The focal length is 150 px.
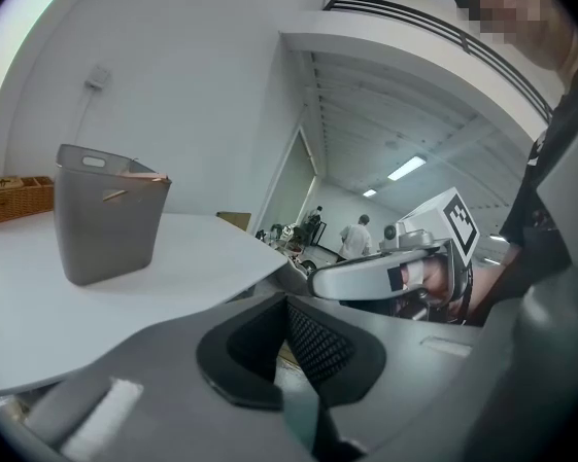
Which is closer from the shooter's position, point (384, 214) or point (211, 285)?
point (211, 285)

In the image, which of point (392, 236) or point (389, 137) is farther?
point (389, 137)

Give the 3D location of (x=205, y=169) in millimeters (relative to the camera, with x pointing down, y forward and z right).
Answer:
(-444, 991, -606)

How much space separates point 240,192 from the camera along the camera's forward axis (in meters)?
1.56

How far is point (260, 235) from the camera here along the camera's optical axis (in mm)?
2968

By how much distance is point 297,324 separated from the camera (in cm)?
9.3

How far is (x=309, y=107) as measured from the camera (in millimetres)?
1974

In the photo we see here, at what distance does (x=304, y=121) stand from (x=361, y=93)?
44.57 inches

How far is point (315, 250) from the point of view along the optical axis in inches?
207.11

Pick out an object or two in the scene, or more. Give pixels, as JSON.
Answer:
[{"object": "container", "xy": [109, 225]}]

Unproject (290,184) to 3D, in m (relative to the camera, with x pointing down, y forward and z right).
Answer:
(-1.041, 3.379, 0.026)

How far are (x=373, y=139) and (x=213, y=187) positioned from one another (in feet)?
9.04

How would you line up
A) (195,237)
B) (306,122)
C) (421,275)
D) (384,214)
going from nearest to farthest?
(421,275)
(195,237)
(306,122)
(384,214)

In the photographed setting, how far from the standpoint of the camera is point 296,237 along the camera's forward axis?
4983mm

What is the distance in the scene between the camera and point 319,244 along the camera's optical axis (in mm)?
5286

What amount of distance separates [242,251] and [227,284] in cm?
28.4

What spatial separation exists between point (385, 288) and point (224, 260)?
0.58m

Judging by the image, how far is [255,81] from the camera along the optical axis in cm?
92.8
